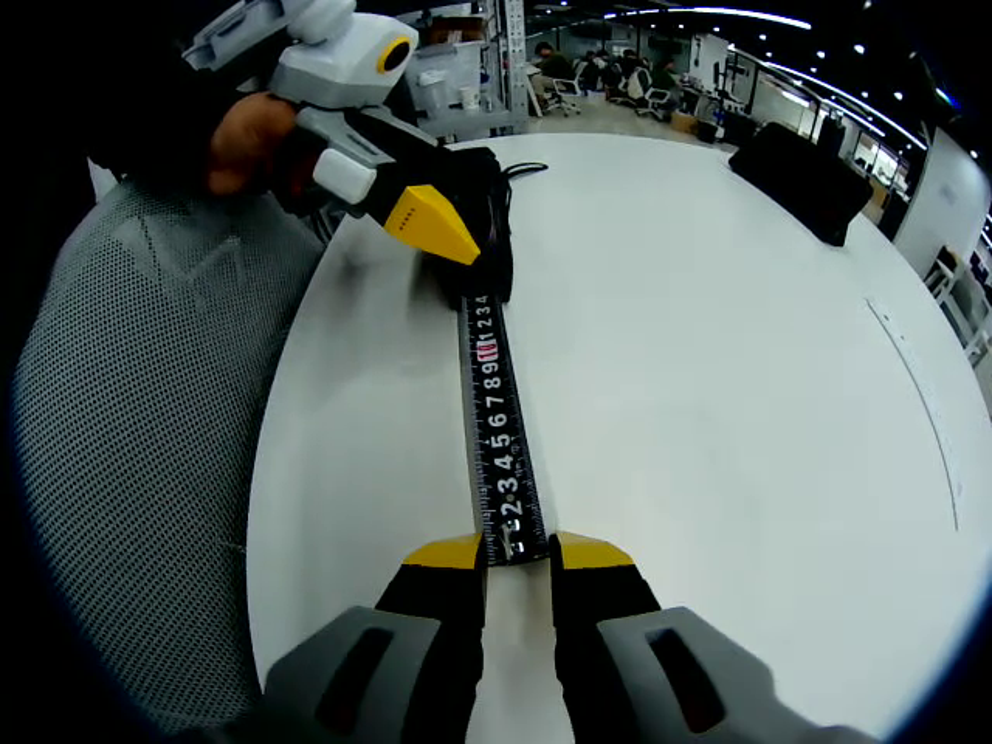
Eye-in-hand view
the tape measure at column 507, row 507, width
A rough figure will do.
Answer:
roughly 1 in
